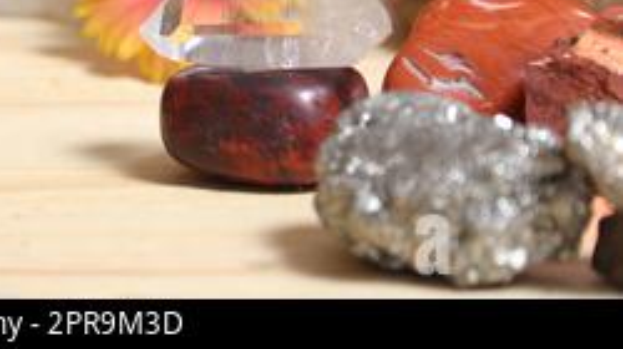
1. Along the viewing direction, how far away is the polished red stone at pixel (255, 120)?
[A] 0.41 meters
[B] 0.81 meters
[A] 0.41 meters
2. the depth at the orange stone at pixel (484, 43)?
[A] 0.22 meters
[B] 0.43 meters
[B] 0.43 meters
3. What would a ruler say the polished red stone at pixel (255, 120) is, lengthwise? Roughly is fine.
0.03 meters
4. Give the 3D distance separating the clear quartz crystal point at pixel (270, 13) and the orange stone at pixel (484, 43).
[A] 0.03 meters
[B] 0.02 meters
[A] 0.03 meters
